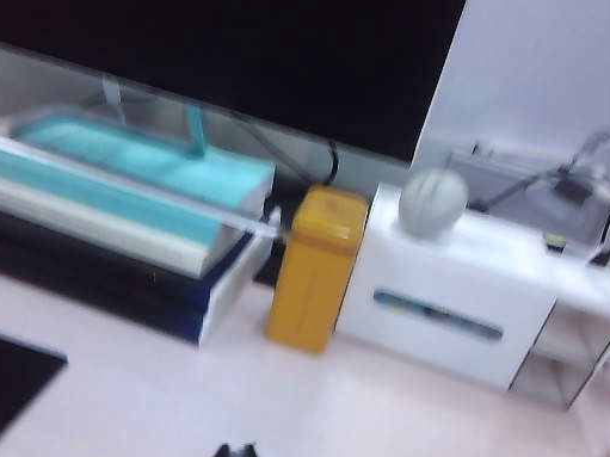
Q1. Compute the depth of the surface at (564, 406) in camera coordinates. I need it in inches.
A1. 20 in.

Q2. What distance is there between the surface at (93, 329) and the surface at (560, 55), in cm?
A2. 60 cm.

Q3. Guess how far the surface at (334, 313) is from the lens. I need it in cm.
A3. 49 cm.

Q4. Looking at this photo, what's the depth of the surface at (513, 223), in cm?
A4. 63 cm.

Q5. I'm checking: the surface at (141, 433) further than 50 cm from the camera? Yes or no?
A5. No.

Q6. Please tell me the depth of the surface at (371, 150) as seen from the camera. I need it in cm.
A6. 49 cm.

